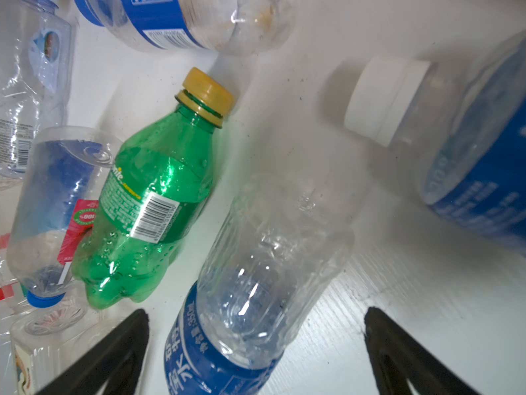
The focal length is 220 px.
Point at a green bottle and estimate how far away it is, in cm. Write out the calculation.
Location: (155, 191)
Edges: (95, 307), (211, 78)
Span in the image = √((211 − 95)² + (307 − 78)²) = 257 px
Actual span ≈ 16.6 cm
Depth = focal length × actual span ÷ span in the image = 220 × 16.6 ÷ 257 = 14.2 cm
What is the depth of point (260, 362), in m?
0.112
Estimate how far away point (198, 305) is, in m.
0.115
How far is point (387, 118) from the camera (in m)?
0.084
